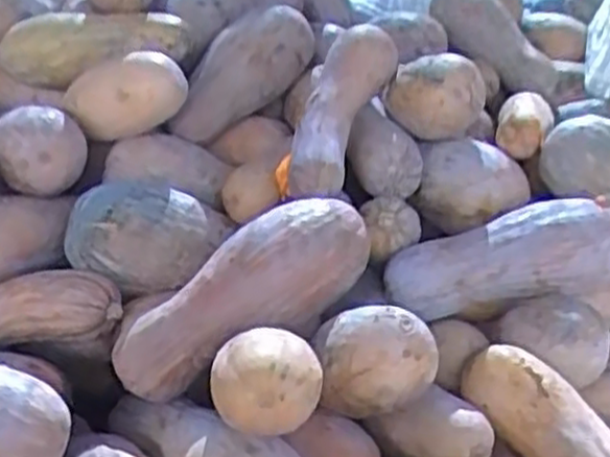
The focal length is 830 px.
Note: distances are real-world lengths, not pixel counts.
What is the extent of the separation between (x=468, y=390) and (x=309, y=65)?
0.663 meters

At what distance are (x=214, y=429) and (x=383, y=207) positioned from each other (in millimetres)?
488

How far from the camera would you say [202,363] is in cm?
122.8

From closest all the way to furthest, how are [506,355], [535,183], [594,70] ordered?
[506,355] < [535,183] < [594,70]

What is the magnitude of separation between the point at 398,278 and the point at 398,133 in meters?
0.297

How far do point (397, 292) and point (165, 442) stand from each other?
457 mm

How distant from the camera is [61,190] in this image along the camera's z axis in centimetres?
139.9

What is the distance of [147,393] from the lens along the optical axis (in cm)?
121.8

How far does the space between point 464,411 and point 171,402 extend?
43.5 centimetres

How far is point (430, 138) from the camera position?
1.558 m

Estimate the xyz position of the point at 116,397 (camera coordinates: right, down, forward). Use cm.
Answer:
(-29.6, 26.5, 131.4)

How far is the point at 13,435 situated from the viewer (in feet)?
3.419

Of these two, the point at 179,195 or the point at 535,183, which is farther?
the point at 535,183

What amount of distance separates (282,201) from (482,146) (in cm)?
44.0

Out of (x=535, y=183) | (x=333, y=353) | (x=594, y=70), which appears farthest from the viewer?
(x=594, y=70)

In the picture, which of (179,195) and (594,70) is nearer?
(179,195)

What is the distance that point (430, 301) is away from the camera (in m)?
1.369

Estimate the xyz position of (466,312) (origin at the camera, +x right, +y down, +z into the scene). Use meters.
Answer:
(0.295, 0.154, 1.524)

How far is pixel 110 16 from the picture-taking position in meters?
1.568

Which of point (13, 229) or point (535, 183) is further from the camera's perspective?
point (535, 183)

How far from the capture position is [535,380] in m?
1.290

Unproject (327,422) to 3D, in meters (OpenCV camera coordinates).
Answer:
(0.034, 0.294, 1.267)

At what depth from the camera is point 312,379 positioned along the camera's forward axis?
1.087m
